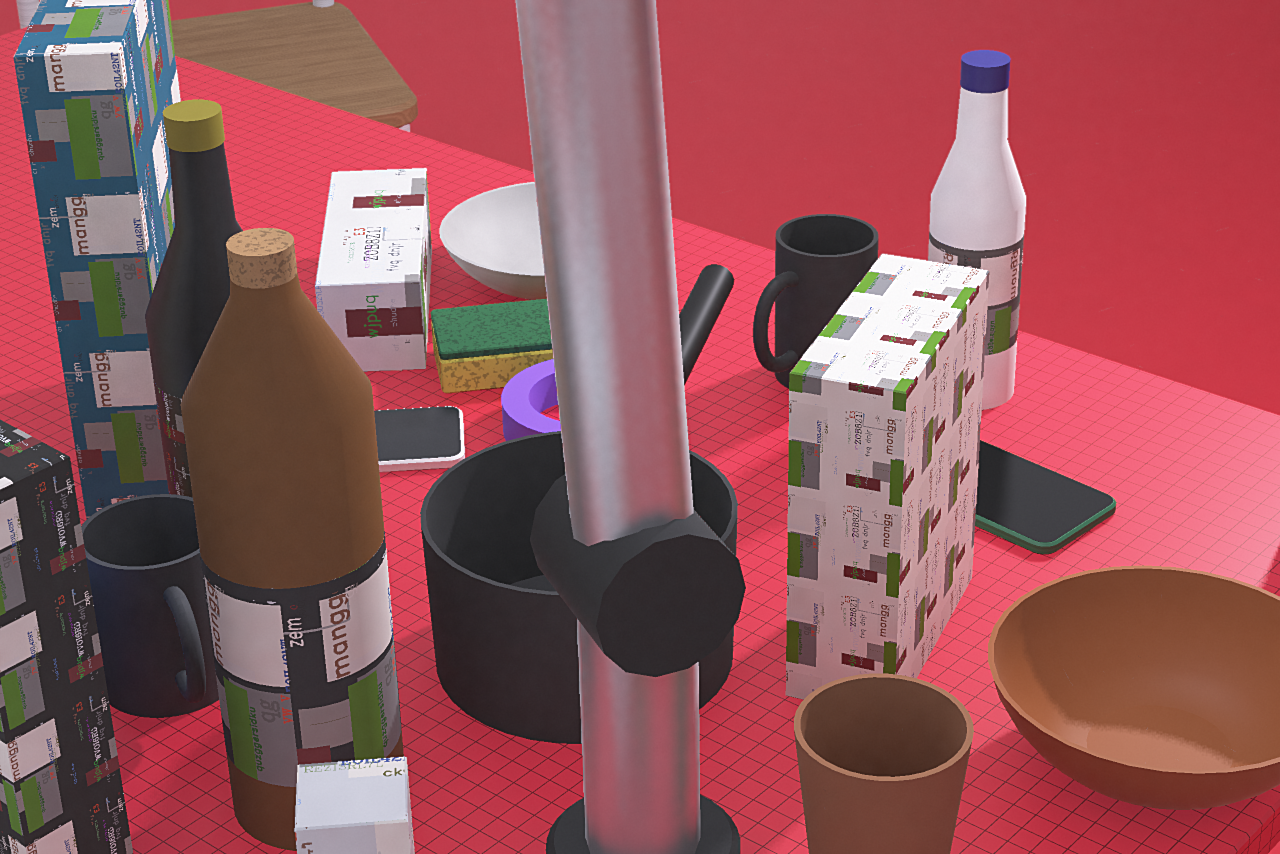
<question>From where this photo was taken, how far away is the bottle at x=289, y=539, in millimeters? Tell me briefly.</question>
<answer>It's roughly 1089 mm from the lens.</answer>
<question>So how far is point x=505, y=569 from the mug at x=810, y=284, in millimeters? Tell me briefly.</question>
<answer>That's roughly 305 mm.</answer>
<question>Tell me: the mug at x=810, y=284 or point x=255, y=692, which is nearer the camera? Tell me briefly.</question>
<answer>The closer one is point x=255, y=692.</answer>
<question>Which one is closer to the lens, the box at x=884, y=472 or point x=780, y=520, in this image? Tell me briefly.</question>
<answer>The box at x=884, y=472 sits closer.</answer>
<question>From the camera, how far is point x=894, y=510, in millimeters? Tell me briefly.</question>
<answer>About 1199 mm from the camera.</answer>
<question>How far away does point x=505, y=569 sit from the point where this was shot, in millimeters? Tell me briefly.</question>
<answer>Depth: 1370 mm.</answer>
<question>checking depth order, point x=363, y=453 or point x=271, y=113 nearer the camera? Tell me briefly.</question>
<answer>Point x=363, y=453.</answer>
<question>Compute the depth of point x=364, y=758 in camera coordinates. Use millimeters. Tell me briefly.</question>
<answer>Close to 1163 mm.</answer>
